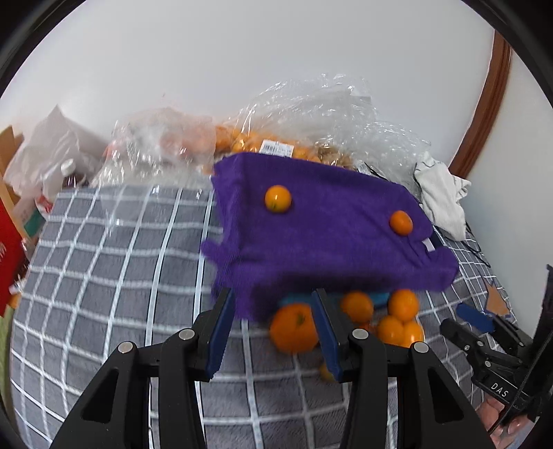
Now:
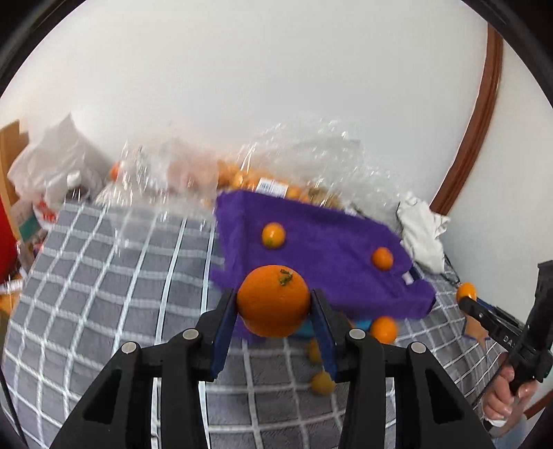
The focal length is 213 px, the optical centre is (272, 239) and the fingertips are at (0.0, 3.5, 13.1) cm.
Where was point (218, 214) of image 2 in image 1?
[215, 181]
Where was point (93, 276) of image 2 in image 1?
[86, 261]
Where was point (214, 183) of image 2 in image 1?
[211, 150]
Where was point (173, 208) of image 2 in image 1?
[168, 180]
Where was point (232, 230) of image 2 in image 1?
[230, 196]
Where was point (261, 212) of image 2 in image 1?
[264, 175]
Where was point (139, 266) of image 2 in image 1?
[132, 246]
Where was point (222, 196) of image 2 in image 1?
[220, 162]
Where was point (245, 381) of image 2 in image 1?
[244, 368]
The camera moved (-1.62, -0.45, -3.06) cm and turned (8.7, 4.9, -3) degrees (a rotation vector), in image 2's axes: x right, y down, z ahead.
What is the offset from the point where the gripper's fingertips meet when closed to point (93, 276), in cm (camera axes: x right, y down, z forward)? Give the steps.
Match in image 1: (86, 261)
Lens distortion: too large to triangulate
Depth ~ 17.3 cm
Right of the camera ~ -20.3 cm
Down from the camera ~ 4.1 cm
From the fingertips = (right, down, depth) - fingertips = (-20.3, 4.1, 17.3) - (0.0, 3.5, 13.1) = (-20.3, 0.6, 4.2) cm
Is that point where the fingertips would close? no
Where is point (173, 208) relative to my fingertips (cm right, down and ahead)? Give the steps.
Match in image 1: (168, 180)
Lens distortion: too large to triangulate
Depth ~ 28.2 cm
Right of the camera ~ -14.4 cm
Down from the camera ~ -4.6 cm
From the fingertips = (right, down, depth) - fingertips = (-14.4, -4.6, 28.2) - (0.0, 3.5, 13.1) = (-14.4, -8.1, 15.1) cm
Is that point where the fingertips would close? no
